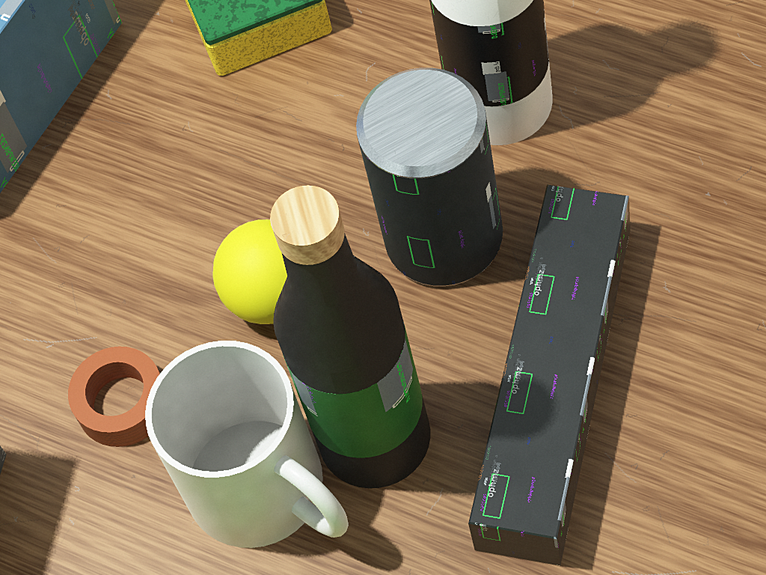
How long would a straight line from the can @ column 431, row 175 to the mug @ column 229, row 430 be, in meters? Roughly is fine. The distance separating the can @ column 431, row 175 and the mug @ column 229, row 430 is roughly 0.19 m.
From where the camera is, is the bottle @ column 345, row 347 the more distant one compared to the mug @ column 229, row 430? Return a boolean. False
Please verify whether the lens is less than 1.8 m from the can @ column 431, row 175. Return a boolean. True
